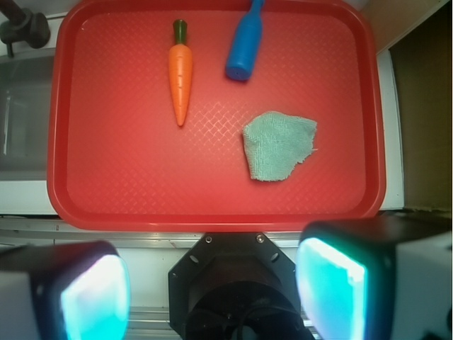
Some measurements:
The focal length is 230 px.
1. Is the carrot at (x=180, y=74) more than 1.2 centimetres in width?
Yes.
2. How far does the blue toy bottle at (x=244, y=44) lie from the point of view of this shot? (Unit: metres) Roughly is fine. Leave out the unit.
0.28
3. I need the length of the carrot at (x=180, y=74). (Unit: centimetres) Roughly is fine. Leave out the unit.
14
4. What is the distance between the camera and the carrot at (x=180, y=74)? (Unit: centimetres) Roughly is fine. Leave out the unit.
28
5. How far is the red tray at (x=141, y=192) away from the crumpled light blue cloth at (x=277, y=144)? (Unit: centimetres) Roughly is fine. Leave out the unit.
18
